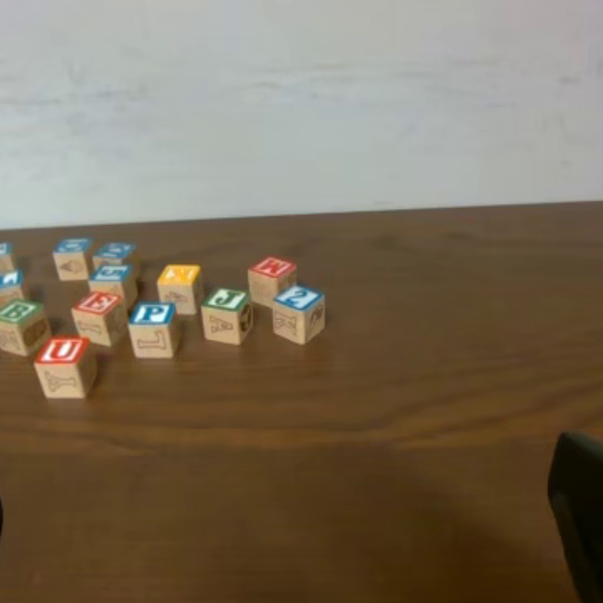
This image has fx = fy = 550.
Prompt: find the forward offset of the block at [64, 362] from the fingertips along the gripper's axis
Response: 237 mm

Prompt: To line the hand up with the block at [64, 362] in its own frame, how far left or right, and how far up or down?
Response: 129 mm left, 117 mm down

